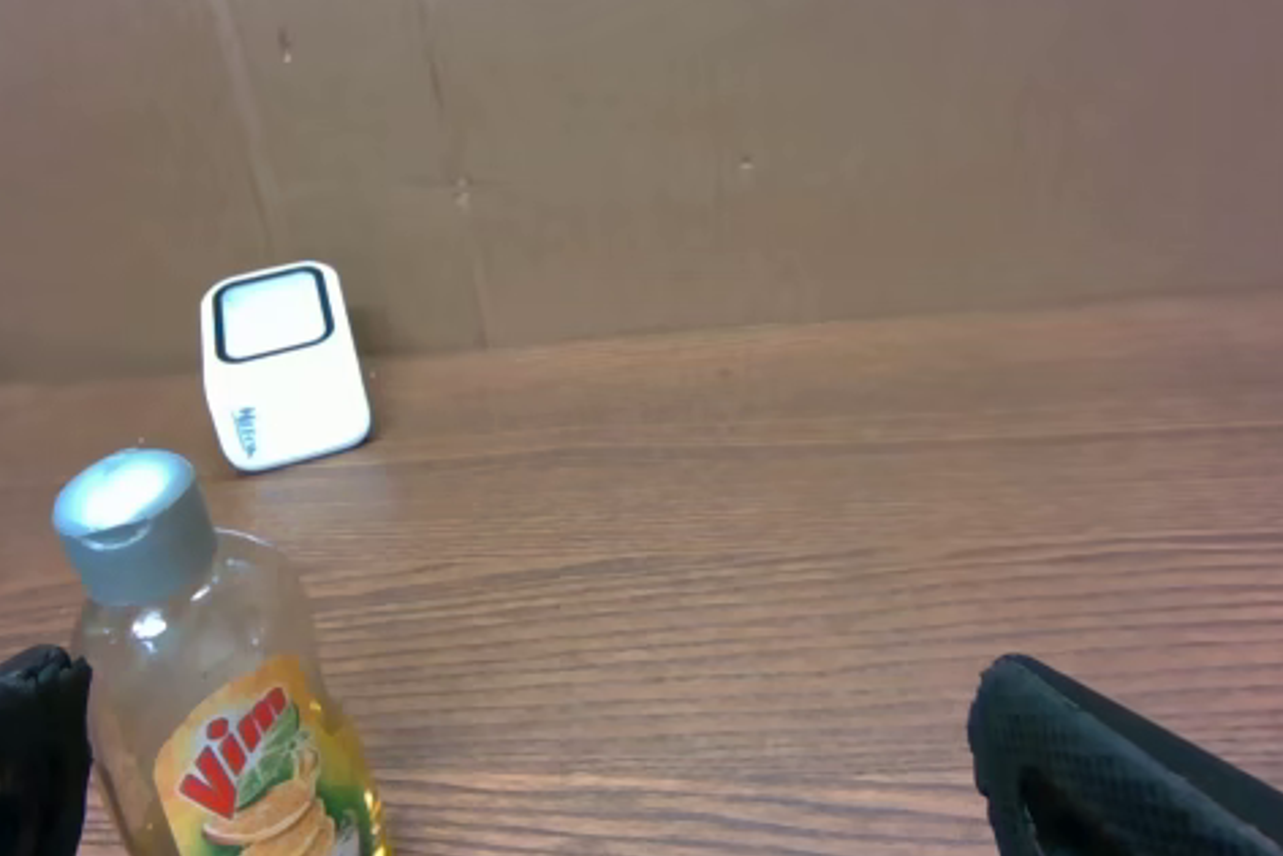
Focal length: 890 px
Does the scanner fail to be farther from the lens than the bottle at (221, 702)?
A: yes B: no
B: no
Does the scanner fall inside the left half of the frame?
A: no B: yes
B: yes
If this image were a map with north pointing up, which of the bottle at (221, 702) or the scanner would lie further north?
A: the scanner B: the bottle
A: the scanner
